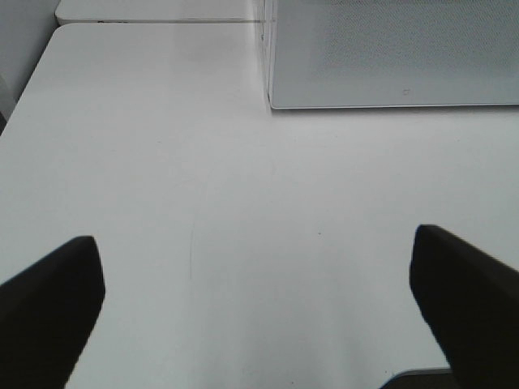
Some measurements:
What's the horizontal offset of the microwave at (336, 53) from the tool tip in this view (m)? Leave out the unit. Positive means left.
-0.093
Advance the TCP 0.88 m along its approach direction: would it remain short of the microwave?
no
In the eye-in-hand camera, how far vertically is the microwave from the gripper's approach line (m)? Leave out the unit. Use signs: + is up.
+0.042
